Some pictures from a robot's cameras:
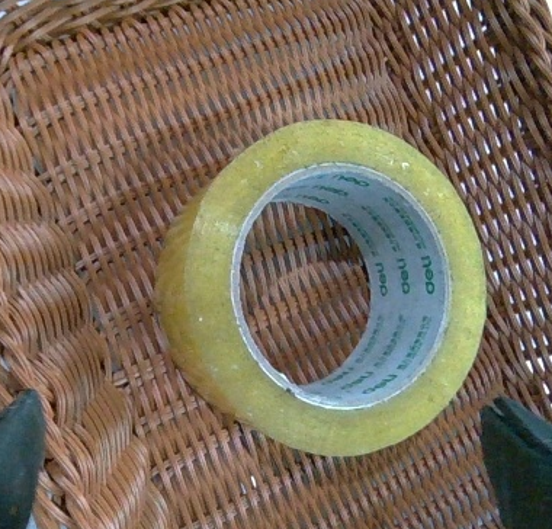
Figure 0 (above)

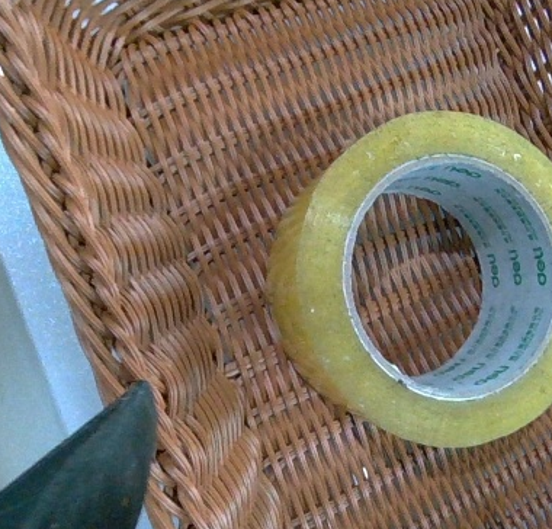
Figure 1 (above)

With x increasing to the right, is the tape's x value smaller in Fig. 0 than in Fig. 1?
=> Yes
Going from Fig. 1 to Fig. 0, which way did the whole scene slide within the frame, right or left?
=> Left
